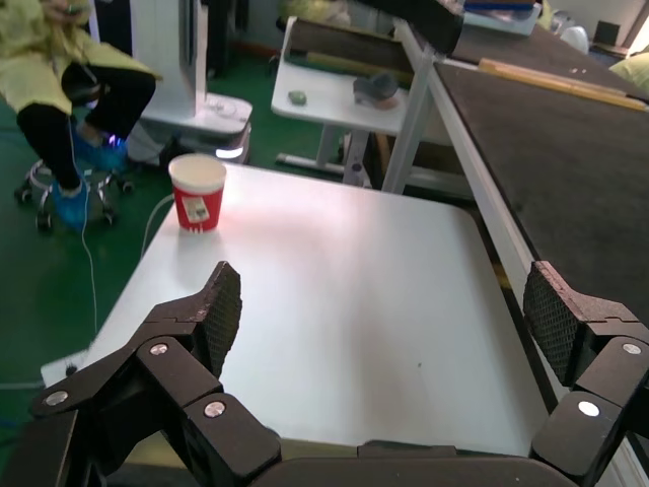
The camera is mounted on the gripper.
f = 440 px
the red paper cup near 195,193 - width: 7cm
object length the red paper cup near 195,193: 12cm
range to the white table near 325,304: 65cm
